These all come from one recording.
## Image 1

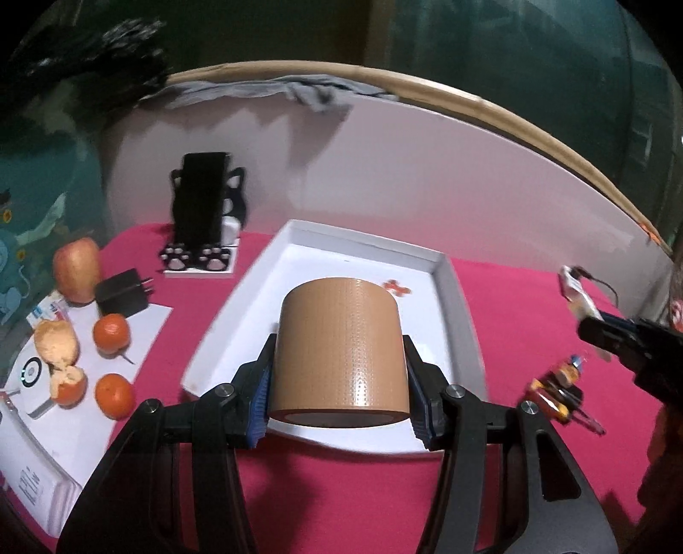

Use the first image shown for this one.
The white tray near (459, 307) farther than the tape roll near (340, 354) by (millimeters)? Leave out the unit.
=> 226
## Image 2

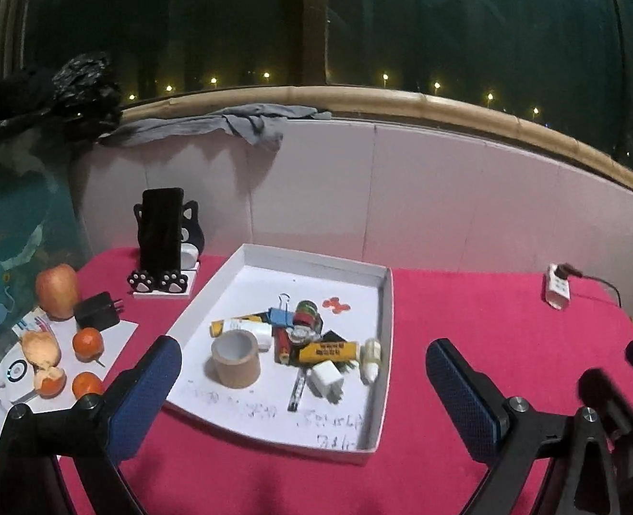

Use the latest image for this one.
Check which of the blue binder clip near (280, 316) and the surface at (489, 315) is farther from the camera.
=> surface at (489, 315)
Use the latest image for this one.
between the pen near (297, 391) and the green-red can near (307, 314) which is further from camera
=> green-red can
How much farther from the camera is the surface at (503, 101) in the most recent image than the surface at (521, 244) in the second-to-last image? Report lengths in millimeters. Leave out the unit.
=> 94
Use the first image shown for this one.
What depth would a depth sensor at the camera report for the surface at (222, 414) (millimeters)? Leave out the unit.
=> 65
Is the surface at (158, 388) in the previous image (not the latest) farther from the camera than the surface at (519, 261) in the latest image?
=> no
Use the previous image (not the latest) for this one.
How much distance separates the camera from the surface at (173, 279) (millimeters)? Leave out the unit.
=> 302
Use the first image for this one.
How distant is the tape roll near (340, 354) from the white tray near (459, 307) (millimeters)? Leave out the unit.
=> 272
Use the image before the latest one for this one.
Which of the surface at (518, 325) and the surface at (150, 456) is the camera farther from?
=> surface at (518, 325)
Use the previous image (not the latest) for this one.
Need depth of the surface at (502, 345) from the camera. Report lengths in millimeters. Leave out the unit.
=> 294
